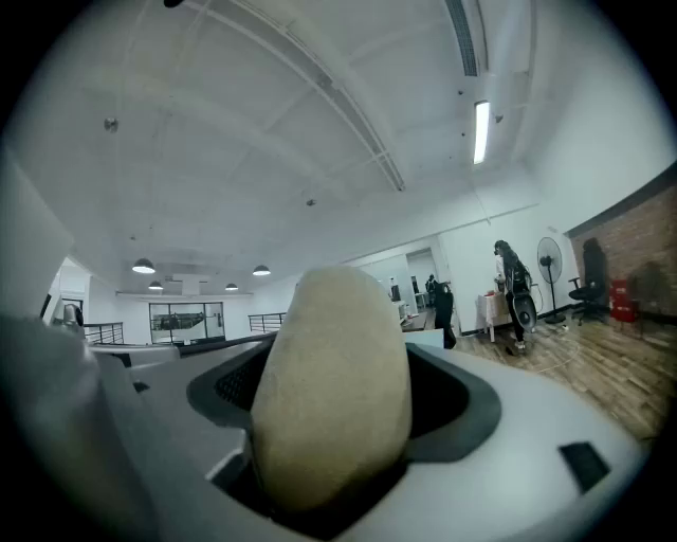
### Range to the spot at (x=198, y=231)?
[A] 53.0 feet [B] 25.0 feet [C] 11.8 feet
[C]

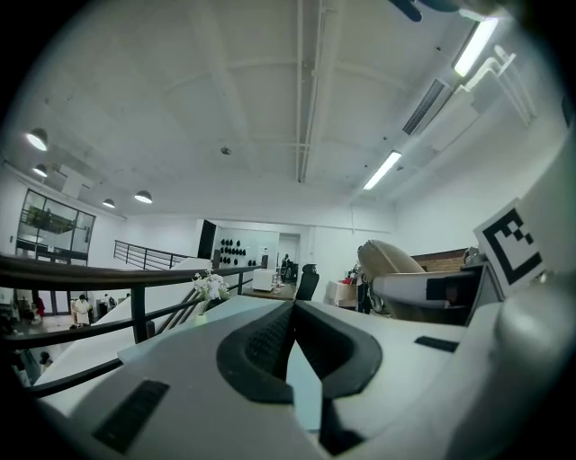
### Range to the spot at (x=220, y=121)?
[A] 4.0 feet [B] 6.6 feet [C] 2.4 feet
[B]

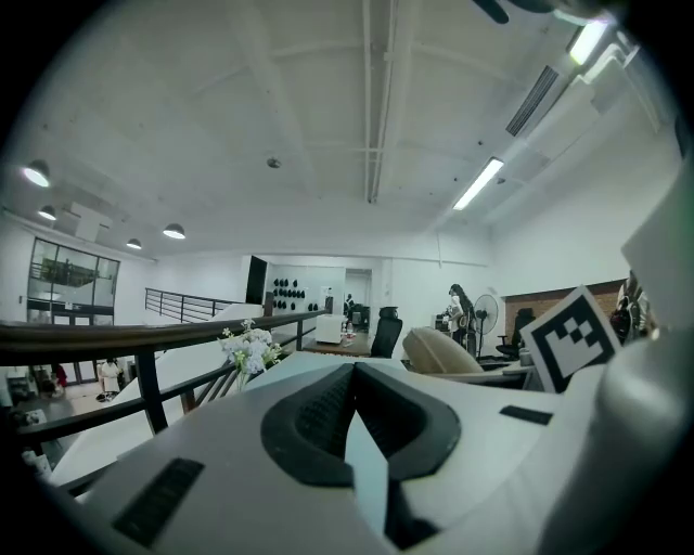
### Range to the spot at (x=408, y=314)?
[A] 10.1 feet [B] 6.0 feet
[A]

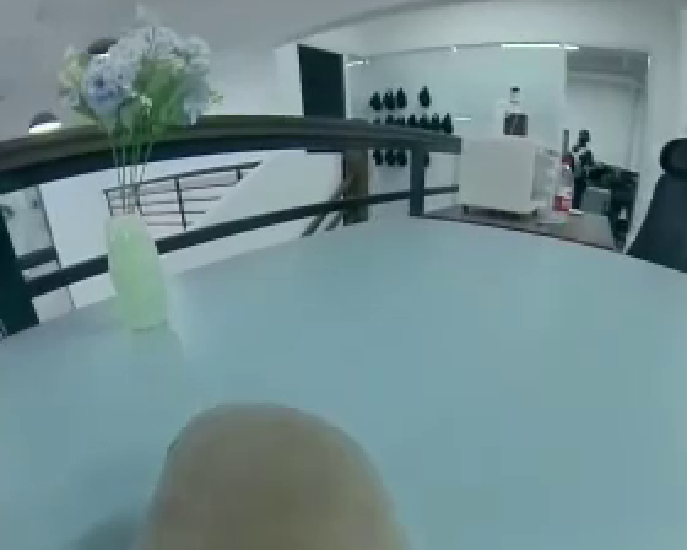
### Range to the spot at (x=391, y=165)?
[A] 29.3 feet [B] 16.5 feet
[B]

